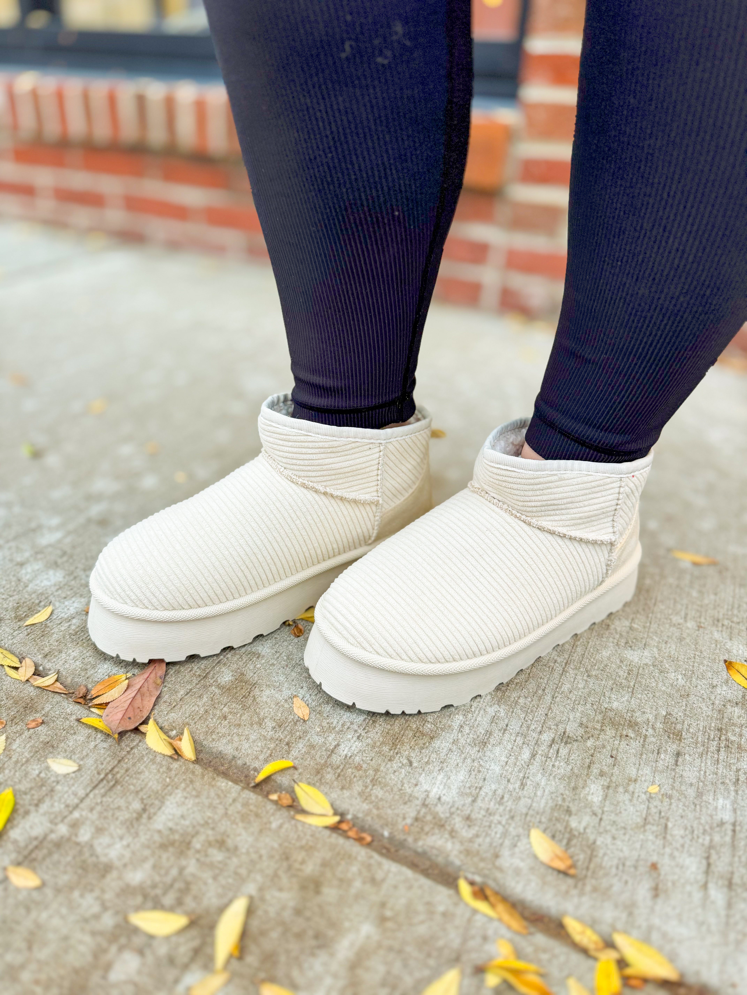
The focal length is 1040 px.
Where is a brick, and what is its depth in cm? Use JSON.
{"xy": [155, 207], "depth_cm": 303.2}
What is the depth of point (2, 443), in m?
1.75
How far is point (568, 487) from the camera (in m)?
1.18
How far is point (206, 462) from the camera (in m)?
1.71
